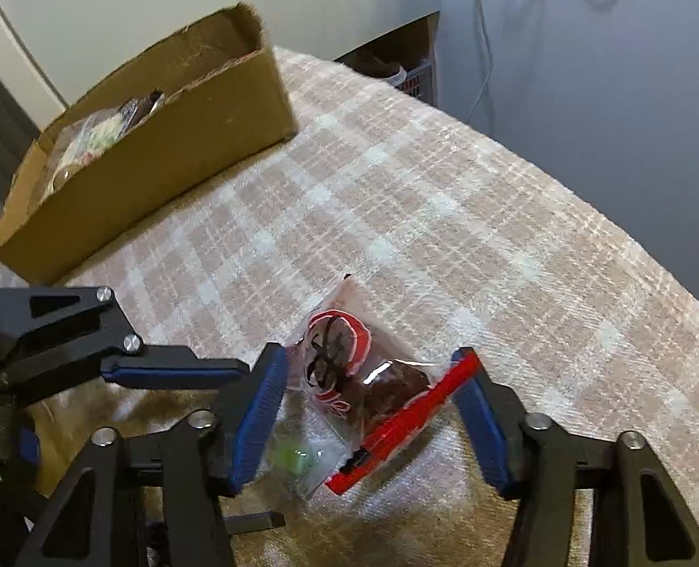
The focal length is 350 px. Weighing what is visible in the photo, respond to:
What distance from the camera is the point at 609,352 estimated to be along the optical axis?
112 mm

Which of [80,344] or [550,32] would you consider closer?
[80,344]

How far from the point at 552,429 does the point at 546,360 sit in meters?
0.057

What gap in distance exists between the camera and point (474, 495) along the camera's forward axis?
0.343ft

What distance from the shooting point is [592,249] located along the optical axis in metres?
0.132

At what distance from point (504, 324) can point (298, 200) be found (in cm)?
11.8

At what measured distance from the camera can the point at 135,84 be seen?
0.815 feet

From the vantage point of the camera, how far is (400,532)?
104 mm

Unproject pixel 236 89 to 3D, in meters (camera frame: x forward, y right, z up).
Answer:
(0.159, -0.062, 0.103)

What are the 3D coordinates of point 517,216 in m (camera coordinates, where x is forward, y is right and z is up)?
(0.148, 0.078, 0.031)

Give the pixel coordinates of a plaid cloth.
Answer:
(418,225)

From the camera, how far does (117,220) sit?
19.3 centimetres

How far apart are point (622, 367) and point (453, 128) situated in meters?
0.155

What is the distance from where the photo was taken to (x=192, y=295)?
0.169m

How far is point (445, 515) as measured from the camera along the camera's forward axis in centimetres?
10.4

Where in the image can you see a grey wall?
(617, 94)

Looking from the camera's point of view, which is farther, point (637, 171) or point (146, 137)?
point (637, 171)

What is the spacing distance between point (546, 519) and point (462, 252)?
0.118 meters

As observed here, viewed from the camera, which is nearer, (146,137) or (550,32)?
(146,137)
